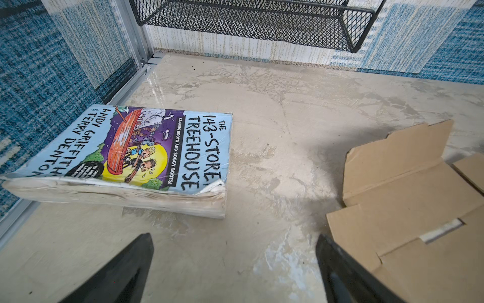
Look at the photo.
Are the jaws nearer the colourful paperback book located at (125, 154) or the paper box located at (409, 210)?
closer: the colourful paperback book

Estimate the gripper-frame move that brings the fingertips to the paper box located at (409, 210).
right by 19.1 cm, down by 5.0 cm, forward by 6.9 cm

